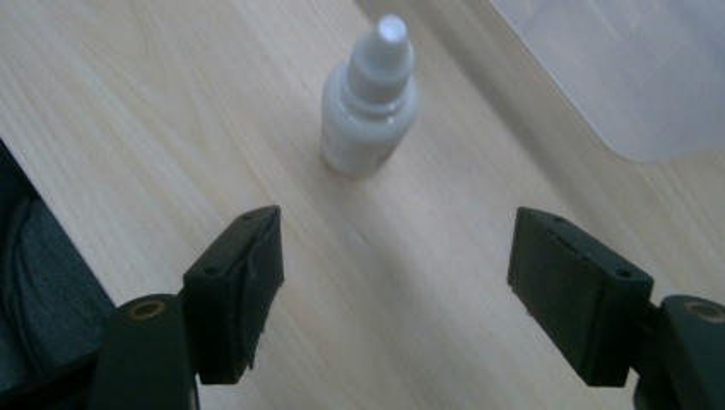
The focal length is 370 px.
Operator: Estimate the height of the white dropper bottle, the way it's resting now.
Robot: 7.2 cm
